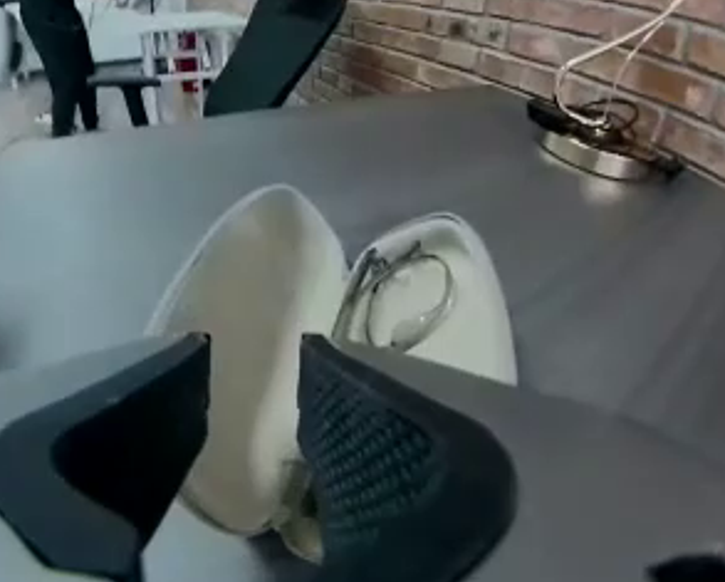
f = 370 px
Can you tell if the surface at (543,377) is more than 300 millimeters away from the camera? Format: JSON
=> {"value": false}
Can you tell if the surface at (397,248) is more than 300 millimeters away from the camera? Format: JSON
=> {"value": false}
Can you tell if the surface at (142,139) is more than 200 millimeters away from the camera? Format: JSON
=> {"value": true}
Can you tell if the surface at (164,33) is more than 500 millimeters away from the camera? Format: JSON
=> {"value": true}
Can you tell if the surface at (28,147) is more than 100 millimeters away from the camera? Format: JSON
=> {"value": true}
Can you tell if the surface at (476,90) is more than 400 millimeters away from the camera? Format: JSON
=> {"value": true}
